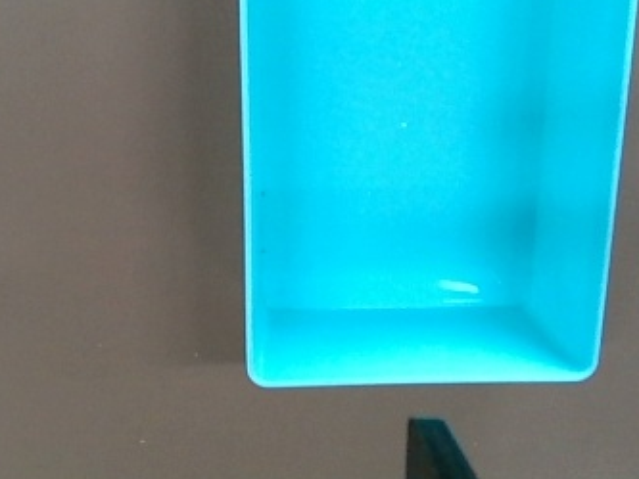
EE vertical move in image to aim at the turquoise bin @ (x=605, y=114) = up
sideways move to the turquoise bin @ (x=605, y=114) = right 24 centimeters
